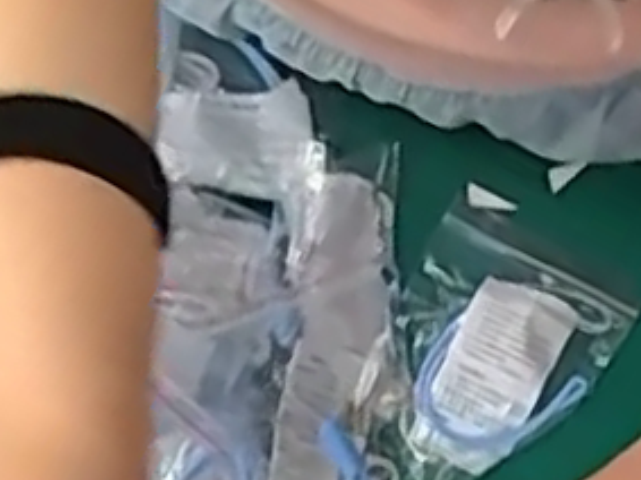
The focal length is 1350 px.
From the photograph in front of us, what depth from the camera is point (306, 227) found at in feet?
1.791

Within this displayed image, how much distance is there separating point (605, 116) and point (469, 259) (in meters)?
0.093

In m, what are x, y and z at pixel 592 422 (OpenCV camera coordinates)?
(0.109, 0.073, 0.541)

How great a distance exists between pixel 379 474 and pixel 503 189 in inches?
5.21

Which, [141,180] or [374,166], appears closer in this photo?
[141,180]

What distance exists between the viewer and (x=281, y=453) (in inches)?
20.52

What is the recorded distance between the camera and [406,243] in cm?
55.9

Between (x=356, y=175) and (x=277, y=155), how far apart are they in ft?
0.112

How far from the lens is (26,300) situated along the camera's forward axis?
292 millimetres

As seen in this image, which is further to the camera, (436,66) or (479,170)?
(479,170)

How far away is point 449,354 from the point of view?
543mm

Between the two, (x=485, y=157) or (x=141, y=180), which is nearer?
(x=141, y=180)

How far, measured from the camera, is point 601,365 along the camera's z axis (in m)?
0.547

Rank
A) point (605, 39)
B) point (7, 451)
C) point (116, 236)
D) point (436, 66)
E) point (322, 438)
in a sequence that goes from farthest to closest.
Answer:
point (322, 438) > point (436, 66) > point (605, 39) > point (116, 236) > point (7, 451)

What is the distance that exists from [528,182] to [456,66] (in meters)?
0.150

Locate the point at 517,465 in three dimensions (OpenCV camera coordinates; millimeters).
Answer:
(79, 90, 536)

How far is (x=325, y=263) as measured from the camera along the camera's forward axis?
54.4 centimetres

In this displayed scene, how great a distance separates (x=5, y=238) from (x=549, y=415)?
29.7 centimetres

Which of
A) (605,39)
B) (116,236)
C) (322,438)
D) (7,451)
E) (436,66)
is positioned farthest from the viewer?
(322,438)

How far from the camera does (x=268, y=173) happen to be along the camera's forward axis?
0.557 meters

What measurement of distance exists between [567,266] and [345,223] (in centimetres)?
9.5

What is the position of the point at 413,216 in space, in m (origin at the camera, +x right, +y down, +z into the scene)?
(0.039, -0.010, 0.562)

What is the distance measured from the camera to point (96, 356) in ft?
0.949
